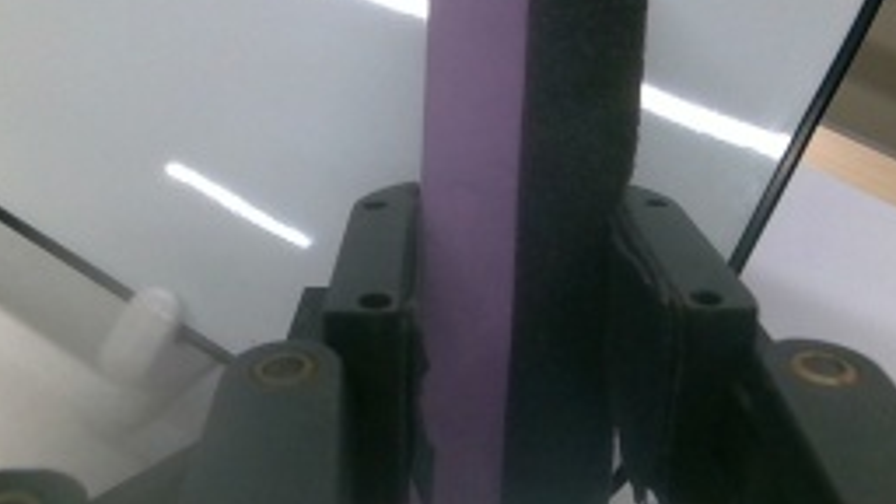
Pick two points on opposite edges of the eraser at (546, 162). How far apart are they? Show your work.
Physical size ≈ 3.3 cm
Edges: (424, 156), (630, 167)
Apparent size = sqrt((630 - 424)^2 + (167 - 156)^2) = 206 px
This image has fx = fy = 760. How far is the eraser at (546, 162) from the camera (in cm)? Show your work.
Depth = focal length * physical size / apparent size = 760 * 3.3 / 206 = 12.2 cm
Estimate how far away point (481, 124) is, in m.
0.12
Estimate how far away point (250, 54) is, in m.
0.17
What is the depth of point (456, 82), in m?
0.12
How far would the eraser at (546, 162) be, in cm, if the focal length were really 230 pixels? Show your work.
Depth = focal length * physical size / apparent size = 230 * 3.3 / 206 = 3.7 cm
